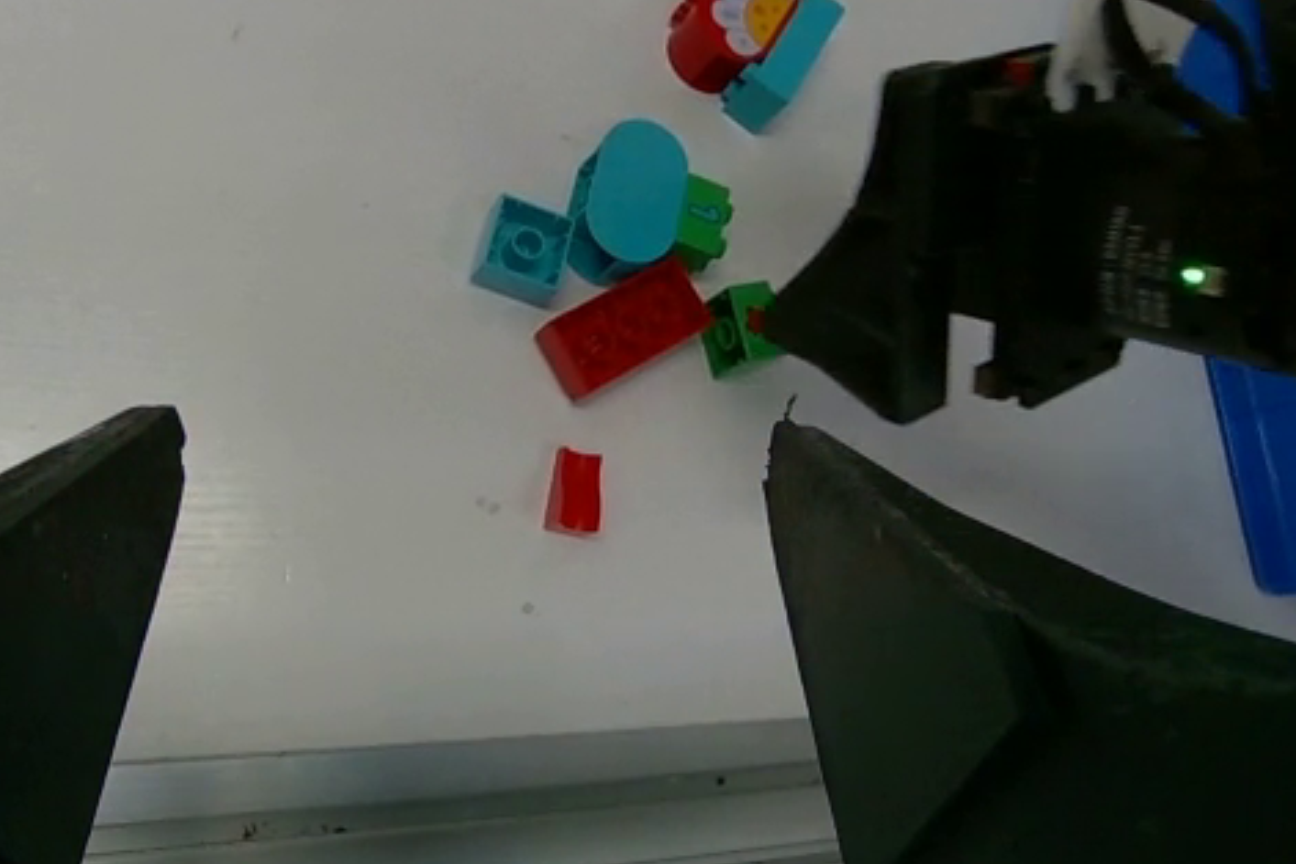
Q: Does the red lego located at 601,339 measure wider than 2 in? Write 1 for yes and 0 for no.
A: 0
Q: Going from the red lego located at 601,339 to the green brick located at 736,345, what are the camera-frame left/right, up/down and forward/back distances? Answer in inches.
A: 2.2 in to the right / 0.1 in down / 0.6 in forward.
